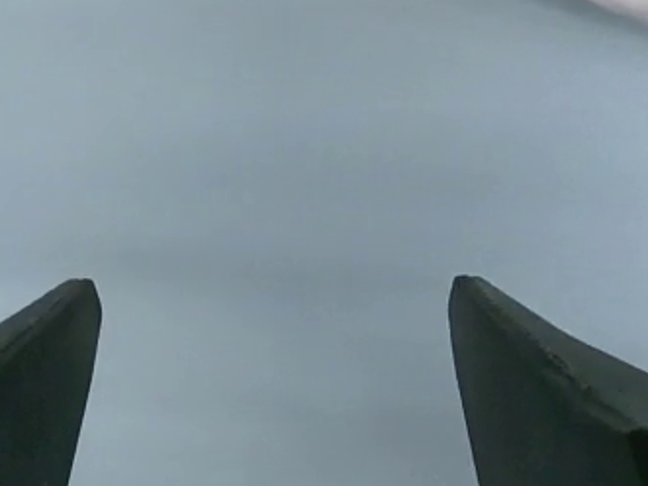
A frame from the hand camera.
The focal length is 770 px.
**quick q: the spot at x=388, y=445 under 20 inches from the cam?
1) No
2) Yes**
2) Yes

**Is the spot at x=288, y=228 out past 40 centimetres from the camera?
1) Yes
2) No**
2) No

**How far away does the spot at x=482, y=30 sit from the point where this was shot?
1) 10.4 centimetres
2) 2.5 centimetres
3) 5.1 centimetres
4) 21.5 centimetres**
4) 21.5 centimetres

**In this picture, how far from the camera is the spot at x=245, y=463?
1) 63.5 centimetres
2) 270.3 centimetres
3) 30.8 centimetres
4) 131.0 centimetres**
3) 30.8 centimetres

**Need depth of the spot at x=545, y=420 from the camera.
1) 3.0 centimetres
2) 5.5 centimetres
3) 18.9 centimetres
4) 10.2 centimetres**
4) 10.2 centimetres

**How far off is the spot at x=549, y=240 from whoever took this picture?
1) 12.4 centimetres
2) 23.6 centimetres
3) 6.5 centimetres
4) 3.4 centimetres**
2) 23.6 centimetres

